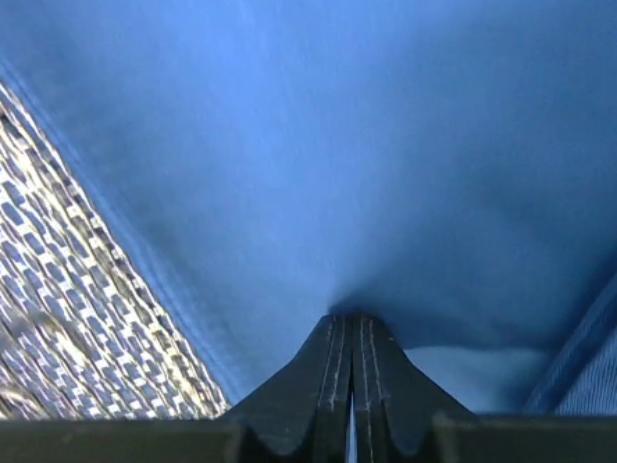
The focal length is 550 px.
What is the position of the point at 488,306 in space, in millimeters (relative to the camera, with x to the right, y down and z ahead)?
(51, 21, 151)

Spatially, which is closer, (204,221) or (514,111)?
(514,111)

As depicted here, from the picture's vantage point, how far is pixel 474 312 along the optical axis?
152 millimetres

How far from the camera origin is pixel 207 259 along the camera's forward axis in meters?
0.17

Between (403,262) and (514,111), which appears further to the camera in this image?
(403,262)

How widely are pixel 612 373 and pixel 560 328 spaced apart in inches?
0.70

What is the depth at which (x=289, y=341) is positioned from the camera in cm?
17.1

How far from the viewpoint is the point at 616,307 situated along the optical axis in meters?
0.14

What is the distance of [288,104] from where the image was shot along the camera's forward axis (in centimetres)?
14.1

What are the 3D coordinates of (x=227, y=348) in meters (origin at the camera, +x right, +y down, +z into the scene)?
(-0.026, 0.038, 0.179)

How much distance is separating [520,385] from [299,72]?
105 mm

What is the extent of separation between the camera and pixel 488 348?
15.4 centimetres

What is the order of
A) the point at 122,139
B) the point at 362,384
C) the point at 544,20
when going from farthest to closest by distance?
the point at 122,139 → the point at 544,20 → the point at 362,384

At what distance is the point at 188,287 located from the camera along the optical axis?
17.2 centimetres

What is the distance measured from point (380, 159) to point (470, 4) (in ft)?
0.14

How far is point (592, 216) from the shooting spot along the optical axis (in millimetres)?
132

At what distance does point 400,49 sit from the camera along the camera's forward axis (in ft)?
0.41

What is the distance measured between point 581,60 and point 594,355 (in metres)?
0.08

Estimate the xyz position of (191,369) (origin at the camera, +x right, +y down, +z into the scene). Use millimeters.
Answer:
(-38, 45, 180)

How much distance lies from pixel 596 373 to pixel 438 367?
0.04 meters

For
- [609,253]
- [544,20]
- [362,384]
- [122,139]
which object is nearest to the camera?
[362,384]
